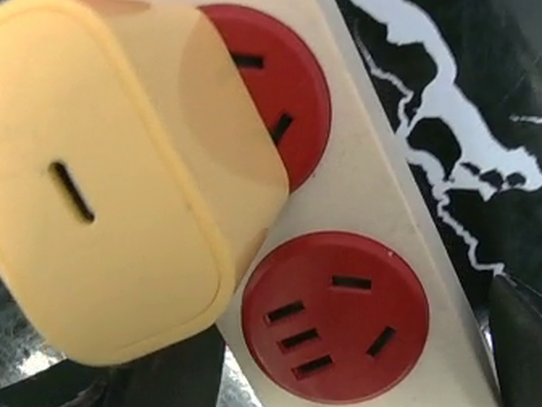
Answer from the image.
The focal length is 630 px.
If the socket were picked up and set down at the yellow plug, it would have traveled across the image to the left.
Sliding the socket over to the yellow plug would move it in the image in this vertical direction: up.
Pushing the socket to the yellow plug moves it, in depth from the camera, closer
